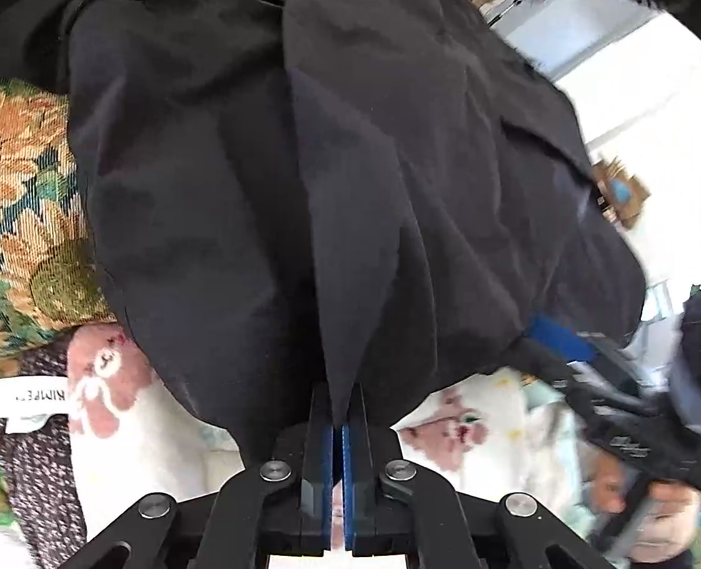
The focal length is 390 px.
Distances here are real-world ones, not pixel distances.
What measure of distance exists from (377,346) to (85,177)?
0.373 feet

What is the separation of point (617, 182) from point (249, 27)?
3.76 meters

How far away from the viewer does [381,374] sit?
4.74 inches

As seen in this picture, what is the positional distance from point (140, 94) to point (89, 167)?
0.03 m

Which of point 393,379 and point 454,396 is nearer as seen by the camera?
point 393,379

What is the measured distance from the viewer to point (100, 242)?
10.5 centimetres

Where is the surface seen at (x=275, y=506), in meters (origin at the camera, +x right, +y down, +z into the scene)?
(-0.016, 0.047, 0.071)

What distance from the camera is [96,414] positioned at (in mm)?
133

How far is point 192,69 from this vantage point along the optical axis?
121mm

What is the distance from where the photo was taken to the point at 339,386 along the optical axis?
10.7 cm

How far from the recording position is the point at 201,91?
12.3 centimetres

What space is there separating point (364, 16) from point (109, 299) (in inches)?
7.18

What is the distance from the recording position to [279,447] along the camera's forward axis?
0.09 meters

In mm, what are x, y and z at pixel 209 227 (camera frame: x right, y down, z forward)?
(-44, -18, 114)

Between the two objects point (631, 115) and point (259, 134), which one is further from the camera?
point (631, 115)

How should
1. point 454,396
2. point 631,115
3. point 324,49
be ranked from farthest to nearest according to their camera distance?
point 631,115, point 454,396, point 324,49

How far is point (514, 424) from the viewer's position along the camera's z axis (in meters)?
0.27

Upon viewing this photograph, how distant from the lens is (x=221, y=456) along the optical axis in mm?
168

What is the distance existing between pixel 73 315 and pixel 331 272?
0.12 meters

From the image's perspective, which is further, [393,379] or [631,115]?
[631,115]

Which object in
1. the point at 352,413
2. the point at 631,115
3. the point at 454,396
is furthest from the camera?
the point at 631,115

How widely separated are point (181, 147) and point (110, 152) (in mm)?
25

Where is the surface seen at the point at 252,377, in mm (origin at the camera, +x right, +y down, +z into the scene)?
(-29, 28, 110)
